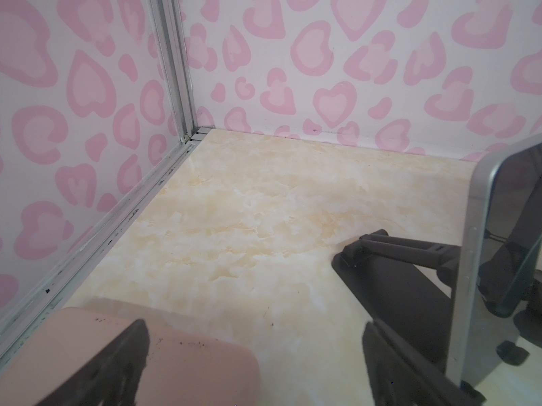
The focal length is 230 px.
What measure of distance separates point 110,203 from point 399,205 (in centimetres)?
41.9

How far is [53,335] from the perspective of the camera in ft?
0.492

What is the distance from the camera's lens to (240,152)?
39.1 centimetres

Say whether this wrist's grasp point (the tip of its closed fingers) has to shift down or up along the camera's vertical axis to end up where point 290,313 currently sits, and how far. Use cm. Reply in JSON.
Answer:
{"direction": "down", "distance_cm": 4.1}

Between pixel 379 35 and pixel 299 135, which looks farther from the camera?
pixel 299 135

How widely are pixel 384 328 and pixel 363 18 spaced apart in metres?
0.401

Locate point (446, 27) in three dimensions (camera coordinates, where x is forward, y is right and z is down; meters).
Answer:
(0.333, 0.242, -0.229)

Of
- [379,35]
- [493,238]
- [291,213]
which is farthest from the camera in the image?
[379,35]

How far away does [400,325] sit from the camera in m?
0.196

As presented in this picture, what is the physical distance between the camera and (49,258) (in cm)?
25.9

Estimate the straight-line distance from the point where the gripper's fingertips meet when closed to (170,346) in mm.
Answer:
94

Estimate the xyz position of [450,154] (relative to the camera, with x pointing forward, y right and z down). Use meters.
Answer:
(0.433, 0.322, -0.083)

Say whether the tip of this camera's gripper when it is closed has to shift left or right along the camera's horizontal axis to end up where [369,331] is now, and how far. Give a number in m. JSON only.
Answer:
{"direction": "right", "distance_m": 0.047}

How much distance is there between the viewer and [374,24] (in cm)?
34.5

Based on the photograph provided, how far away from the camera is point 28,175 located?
22.6cm

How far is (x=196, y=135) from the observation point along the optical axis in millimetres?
469

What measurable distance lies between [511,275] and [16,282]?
42.8 centimetres

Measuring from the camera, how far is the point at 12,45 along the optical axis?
199 mm

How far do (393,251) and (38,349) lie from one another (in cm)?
27.1

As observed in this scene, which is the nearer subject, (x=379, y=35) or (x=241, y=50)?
(x=379, y=35)

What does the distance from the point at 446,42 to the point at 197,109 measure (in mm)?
430

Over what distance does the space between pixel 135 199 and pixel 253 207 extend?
0.200m

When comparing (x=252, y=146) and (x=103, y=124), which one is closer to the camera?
(x=103, y=124)

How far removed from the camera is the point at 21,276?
233mm

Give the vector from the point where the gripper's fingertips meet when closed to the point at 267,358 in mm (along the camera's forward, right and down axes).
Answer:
(84, 4, 63)

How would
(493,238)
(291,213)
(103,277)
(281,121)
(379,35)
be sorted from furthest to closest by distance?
(281,121), (379,35), (291,213), (103,277), (493,238)

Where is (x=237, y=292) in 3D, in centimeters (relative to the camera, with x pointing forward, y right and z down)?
(21.5, -3.2, 8.0)
